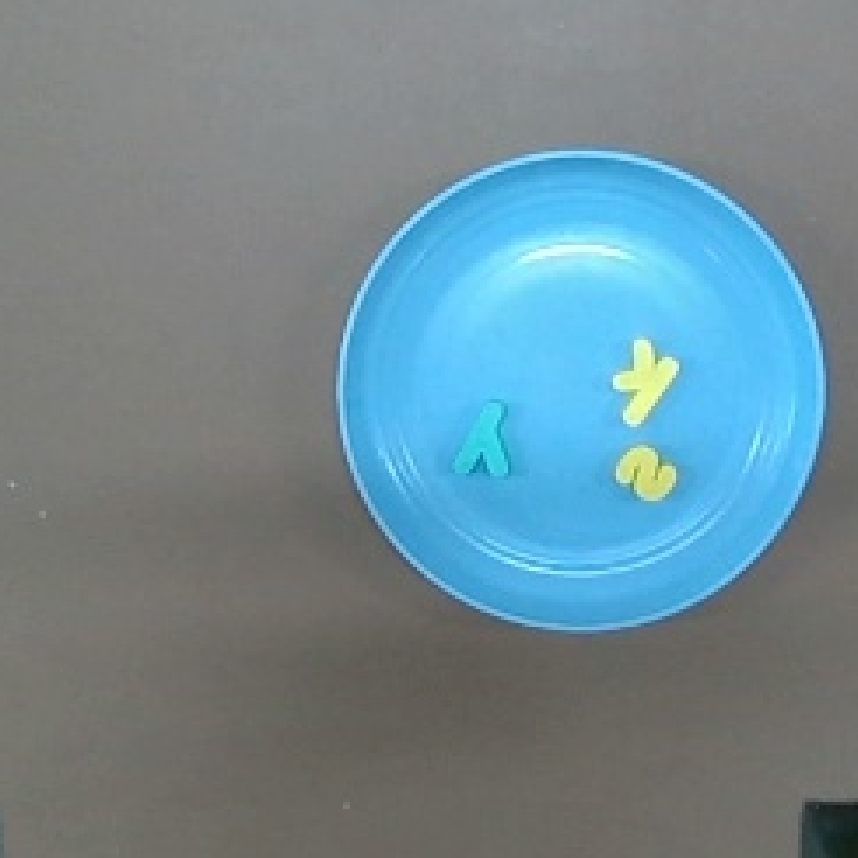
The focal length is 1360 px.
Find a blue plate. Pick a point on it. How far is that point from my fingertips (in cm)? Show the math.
Where the fingertips would meet: at (405, 833), depth ≈ 16.4 cm
Blue plate: at (586, 348), depth ≈ 56.6 cm
Ahead = object depth − fingertip depth = 56.6 − 16.4 = 40.2 cm
Right of the fingertips ≈ 5.0 cm
Down from the fingertips ≈ -5.0 cm
Distance = √(ahead² + right² + down²) = √(40.2² + 5.0² + (-5.0)²) = 40.8 cm
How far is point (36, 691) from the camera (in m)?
0.59
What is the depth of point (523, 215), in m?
0.56
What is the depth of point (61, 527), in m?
0.58
